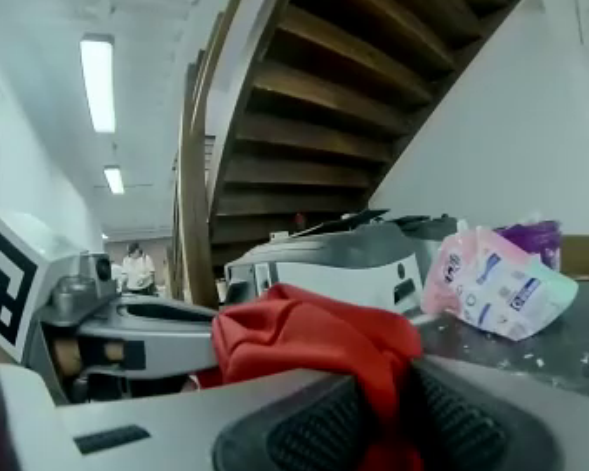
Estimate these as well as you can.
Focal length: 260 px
> Looking at this photo, what's the depth of the point at [207, 178] (meters)?
1.69 meters.
> Quick sanity check: the point at [343, 233] more than 0.4 meters out from the camera?
Yes.
> What depth would a depth sensor at the camera report for the point at [381, 263] (meters)?
0.74 meters.
> Does the point at [188, 285] sit beyond the 3.5 meters mark from the camera?
No.
> What's the distance from my viewpoint to the point at [308, 172] (meters)?
1.77 meters.
> how far apart the point at [343, 47] and the point at [308, 172]
Use meters.
0.83 meters.
